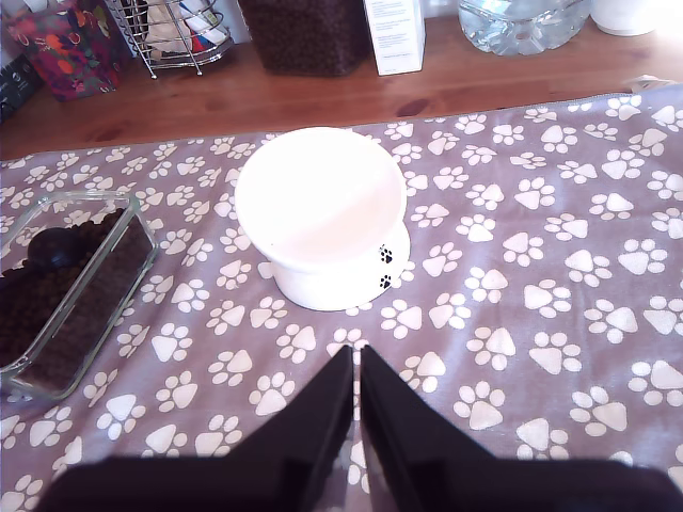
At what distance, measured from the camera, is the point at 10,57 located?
765mm

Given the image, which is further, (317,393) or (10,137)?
(10,137)

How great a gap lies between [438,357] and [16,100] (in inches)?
31.67

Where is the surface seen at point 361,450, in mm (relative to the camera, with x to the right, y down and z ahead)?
(8, 121, 306)

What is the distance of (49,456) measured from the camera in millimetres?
350

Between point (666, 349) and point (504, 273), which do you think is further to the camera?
point (504, 273)

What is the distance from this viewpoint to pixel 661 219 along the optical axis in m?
0.371

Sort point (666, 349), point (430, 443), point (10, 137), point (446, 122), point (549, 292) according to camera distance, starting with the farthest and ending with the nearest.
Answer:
point (10, 137) → point (446, 122) → point (549, 292) → point (666, 349) → point (430, 443)

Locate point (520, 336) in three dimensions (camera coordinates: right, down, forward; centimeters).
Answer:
(11.8, 5.4, 33.3)

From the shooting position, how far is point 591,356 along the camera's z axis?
0.314 m

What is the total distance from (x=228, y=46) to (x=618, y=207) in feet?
1.905

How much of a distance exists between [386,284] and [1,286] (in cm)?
33.0

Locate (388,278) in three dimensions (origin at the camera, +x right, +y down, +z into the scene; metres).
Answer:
(0.032, 0.016, 0.384)

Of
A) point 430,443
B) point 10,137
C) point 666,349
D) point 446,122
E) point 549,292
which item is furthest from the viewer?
point 10,137

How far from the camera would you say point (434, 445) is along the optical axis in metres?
0.081

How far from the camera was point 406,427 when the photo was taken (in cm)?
8.7

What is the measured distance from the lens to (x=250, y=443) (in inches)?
3.23

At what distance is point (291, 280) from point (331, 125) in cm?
25.1

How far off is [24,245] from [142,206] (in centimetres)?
13.4

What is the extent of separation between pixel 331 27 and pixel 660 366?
1.612ft

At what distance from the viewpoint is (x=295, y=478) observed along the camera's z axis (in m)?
0.061

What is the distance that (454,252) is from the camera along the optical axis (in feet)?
1.294
